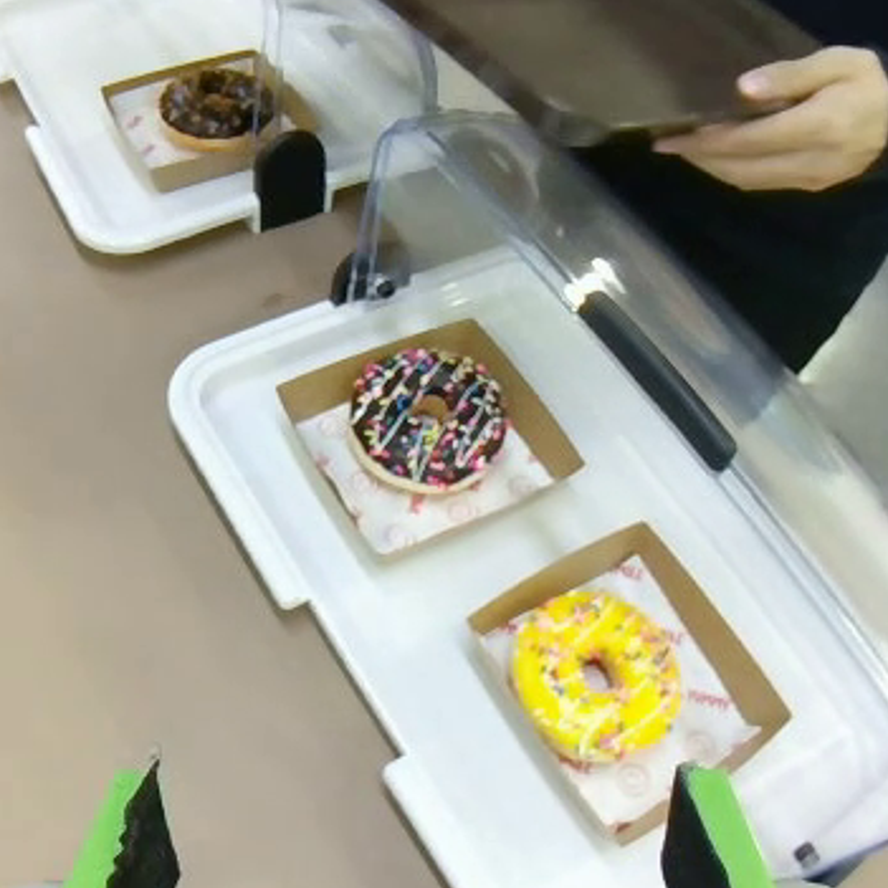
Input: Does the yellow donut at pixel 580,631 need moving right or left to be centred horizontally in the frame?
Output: left
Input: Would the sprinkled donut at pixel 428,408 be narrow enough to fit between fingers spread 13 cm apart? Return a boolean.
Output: true
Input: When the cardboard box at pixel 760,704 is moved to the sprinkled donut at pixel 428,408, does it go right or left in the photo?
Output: left
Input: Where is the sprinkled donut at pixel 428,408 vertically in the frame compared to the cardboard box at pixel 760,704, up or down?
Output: up
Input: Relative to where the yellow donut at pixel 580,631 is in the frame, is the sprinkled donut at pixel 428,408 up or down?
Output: up
